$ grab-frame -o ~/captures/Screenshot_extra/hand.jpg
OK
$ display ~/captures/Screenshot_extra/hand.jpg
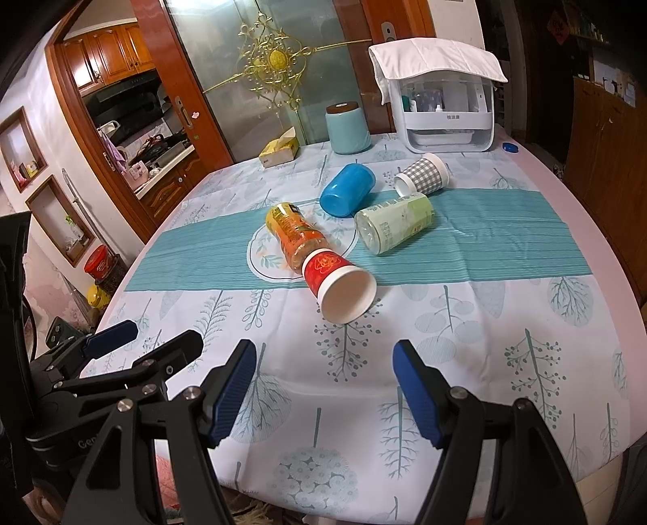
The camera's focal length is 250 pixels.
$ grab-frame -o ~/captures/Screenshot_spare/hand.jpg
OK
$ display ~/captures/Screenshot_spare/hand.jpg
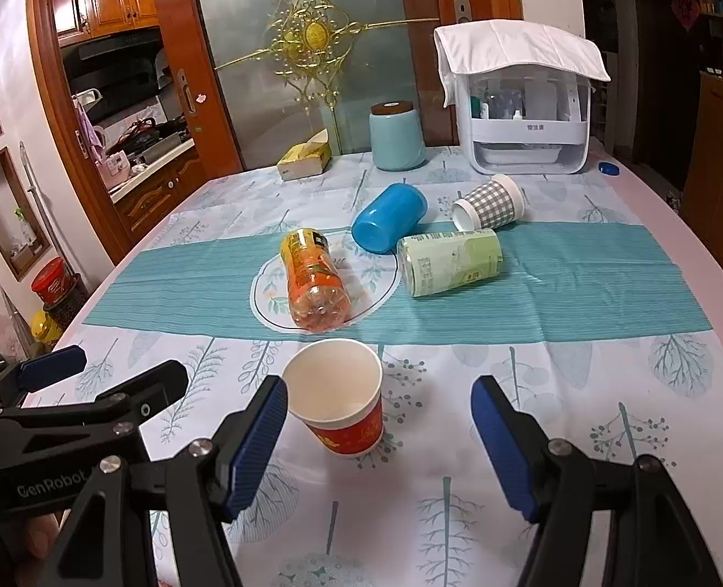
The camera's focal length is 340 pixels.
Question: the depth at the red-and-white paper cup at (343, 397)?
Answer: ~20.8 centimeters.

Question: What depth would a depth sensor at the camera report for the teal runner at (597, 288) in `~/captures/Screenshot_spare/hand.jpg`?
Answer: ~32.2 centimeters.

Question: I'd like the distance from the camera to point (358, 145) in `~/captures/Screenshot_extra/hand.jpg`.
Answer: ~58.9 centimeters.

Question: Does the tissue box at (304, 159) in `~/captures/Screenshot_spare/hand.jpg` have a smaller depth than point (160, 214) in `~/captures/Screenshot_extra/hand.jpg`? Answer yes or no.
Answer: Yes.

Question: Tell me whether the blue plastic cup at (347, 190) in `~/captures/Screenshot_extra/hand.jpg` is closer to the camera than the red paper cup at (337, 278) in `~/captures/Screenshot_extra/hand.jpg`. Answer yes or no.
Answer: No.

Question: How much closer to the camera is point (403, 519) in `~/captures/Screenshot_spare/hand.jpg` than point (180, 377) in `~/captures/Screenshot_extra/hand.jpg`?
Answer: 9.4 centimeters.

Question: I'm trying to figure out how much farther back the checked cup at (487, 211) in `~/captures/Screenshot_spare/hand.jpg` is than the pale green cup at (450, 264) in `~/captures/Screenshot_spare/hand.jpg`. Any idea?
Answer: ~7.2 centimeters.

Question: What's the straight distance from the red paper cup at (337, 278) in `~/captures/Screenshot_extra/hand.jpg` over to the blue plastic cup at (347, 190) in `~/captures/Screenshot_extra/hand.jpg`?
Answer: ~20.6 centimeters.

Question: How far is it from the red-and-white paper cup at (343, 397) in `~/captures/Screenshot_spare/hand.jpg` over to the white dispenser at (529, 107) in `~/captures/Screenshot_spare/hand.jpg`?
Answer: ~59.7 centimeters.

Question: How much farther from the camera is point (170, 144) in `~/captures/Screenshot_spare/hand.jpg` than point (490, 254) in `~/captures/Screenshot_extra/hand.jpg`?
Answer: 129.4 centimeters.

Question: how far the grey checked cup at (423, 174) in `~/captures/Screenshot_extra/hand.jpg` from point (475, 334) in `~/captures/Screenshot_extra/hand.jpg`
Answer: ~27.5 centimeters.

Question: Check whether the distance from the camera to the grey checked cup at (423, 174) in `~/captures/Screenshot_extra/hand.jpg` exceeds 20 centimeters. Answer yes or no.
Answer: Yes.

